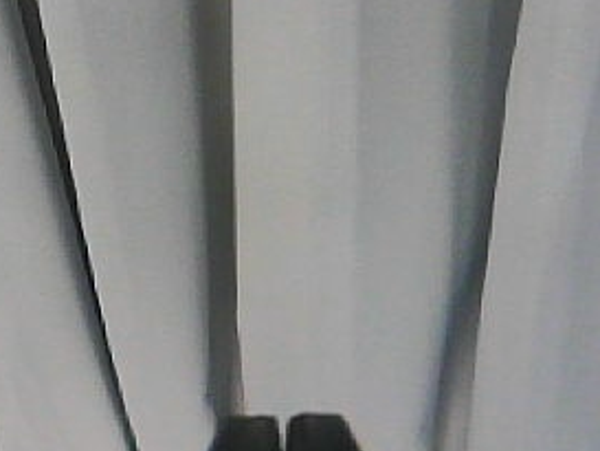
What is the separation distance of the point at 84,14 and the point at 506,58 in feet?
0.63

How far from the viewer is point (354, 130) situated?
19.32 inches

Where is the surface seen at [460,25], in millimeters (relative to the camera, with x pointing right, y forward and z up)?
(69, 466, 86)

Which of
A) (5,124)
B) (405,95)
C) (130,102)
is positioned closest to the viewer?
(405,95)

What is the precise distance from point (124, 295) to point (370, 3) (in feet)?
0.76

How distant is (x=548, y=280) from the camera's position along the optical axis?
1.668 ft

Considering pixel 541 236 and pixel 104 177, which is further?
pixel 104 177

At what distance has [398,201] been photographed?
0.51m

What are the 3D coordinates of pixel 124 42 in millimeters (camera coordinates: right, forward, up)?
(-82, 503, 85)

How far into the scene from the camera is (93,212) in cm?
56.5

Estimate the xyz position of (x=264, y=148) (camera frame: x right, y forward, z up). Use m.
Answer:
(-0.017, 0.515, 0.037)

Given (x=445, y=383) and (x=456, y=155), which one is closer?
(x=456, y=155)

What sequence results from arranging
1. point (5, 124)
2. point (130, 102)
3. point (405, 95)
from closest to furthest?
point (405, 95) < point (130, 102) < point (5, 124)

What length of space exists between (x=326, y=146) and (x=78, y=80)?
124mm

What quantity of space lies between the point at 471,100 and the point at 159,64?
14.7 cm

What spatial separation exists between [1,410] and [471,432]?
0.32 m

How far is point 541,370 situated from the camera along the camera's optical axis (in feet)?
1.78

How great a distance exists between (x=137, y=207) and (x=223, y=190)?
0.05 m

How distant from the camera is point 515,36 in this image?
47.9 cm

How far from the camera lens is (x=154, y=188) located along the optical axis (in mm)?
550

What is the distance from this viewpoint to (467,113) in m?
0.49

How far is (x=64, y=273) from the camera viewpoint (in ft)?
2.03

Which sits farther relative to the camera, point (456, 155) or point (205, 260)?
point (205, 260)
